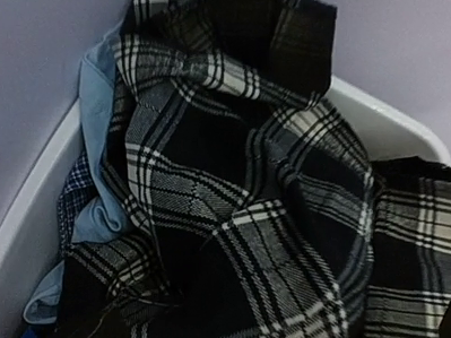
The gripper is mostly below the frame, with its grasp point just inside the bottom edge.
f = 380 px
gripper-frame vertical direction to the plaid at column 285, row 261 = Down.
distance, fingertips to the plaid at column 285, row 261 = 6.3 cm.
